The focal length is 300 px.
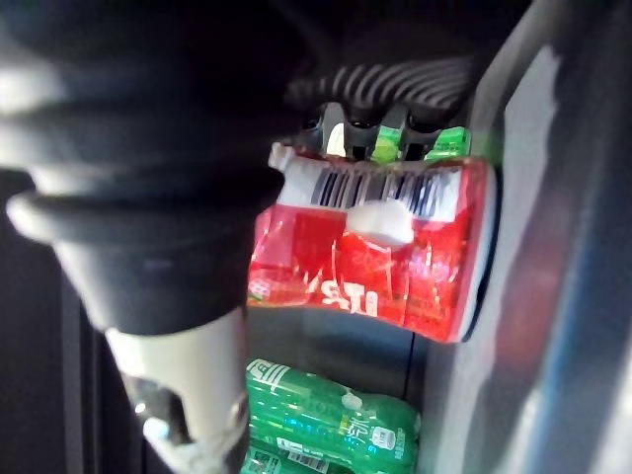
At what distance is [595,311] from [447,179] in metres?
0.055

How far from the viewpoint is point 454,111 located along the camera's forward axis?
0.098 metres

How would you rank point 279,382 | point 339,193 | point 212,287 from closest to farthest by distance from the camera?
point 212,287 → point 339,193 → point 279,382

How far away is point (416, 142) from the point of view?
124mm

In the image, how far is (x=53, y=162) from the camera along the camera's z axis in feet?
0.153

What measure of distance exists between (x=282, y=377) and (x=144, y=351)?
7.61 inches

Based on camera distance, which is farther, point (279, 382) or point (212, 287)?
point (279, 382)

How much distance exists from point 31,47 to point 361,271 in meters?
0.087

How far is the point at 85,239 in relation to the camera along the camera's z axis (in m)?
0.053

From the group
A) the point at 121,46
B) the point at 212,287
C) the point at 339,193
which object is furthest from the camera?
the point at 339,193

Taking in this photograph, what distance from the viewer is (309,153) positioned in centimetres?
11.1

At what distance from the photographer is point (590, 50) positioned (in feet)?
0.165

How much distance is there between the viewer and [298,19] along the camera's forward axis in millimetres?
51

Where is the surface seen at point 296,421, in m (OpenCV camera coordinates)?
(-0.008, 0.127, 0.222)

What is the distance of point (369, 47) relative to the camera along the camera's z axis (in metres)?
0.063

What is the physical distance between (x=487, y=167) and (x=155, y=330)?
0.326 ft

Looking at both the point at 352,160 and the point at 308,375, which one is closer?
the point at 352,160

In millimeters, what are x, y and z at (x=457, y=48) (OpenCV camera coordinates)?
(33, -45, 66)

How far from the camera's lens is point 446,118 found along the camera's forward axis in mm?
102

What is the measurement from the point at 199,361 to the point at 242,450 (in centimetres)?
3.6

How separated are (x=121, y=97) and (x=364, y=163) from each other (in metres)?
0.080

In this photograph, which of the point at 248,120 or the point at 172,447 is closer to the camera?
the point at 248,120

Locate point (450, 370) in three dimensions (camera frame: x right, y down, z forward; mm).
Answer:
(62, 53, 130)
